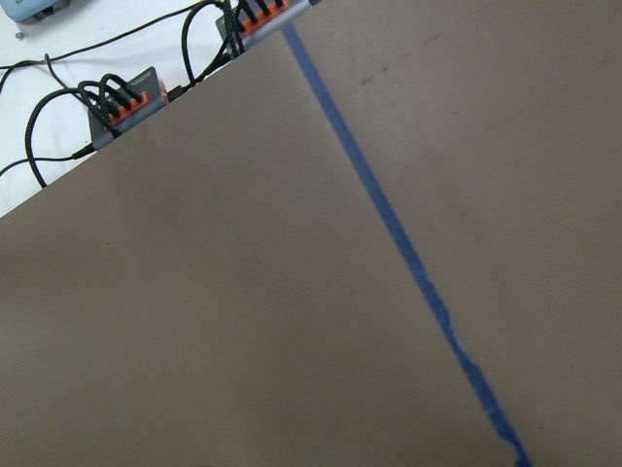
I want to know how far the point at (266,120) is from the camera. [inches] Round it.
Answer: about 14 in
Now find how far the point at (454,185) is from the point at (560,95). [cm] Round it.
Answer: about 9 cm
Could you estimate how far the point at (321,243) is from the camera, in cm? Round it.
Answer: about 34 cm
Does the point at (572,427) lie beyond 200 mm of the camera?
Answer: yes
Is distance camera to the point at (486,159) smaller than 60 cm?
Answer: yes
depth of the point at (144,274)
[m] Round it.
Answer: about 0.37 m
